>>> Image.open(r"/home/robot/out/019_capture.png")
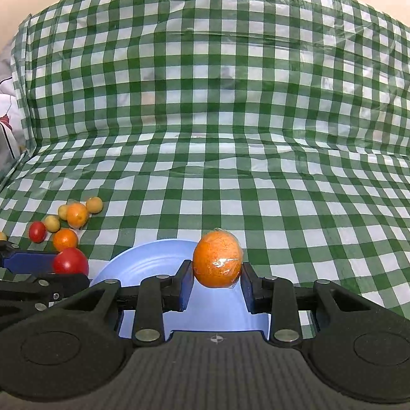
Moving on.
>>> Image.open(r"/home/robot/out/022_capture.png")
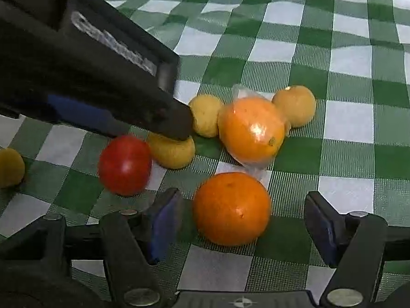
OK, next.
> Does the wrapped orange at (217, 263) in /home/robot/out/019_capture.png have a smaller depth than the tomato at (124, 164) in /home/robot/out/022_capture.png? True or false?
true
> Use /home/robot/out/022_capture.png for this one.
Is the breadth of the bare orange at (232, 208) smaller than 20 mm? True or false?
false
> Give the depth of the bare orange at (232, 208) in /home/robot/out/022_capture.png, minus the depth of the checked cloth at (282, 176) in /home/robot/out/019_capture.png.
-270 mm
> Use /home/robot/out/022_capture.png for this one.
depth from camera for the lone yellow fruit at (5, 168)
177 mm
